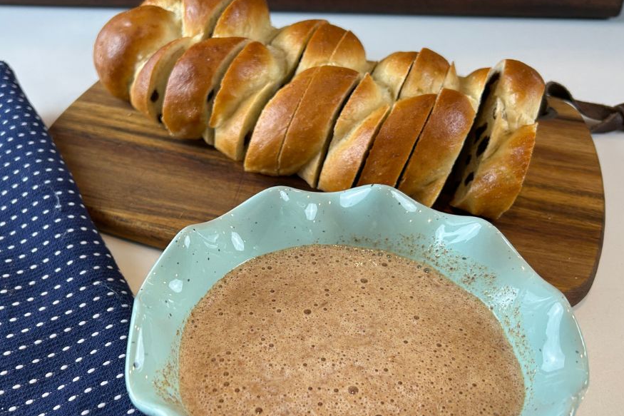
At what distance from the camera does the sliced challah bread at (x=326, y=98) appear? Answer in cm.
Approximately 67.3 cm
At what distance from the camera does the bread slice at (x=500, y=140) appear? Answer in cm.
Approximately 66.7 cm
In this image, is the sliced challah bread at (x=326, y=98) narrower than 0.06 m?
No
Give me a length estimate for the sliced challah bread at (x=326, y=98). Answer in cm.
Approximately 30.9 cm
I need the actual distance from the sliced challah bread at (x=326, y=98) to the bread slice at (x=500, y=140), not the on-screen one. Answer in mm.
Approximately 120 mm
